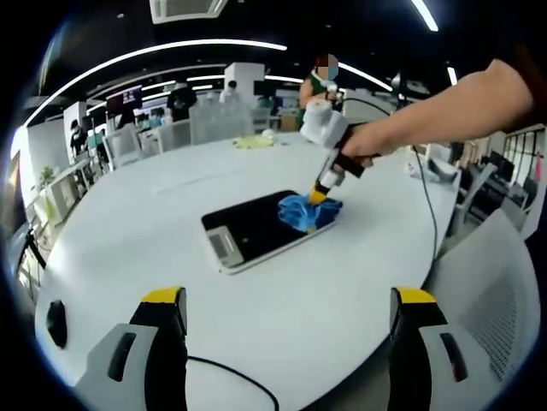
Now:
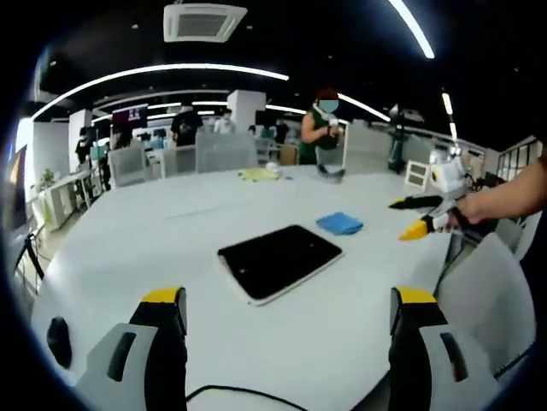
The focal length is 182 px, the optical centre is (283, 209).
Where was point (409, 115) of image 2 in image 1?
[413, 86]
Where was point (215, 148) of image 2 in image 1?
[210, 121]
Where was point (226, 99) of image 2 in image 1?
[223, 72]
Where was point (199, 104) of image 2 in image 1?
[195, 79]
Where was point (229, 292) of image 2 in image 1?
[212, 262]
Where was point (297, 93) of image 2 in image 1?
[296, 63]
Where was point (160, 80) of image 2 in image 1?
[153, 60]
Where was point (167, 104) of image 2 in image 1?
[163, 83]
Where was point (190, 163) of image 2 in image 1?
[186, 137]
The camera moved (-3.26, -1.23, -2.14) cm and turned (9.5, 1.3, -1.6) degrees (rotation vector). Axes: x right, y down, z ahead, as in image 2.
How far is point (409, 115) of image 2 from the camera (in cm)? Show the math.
Match in image 1: (413, 86)
Lens distortion: too large to triangulate
Depth by eye ~ 404.6 cm
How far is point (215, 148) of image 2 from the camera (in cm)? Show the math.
Match in image 1: (210, 121)
Lens distortion: too large to triangulate
Depth by eye ~ 110.8 cm
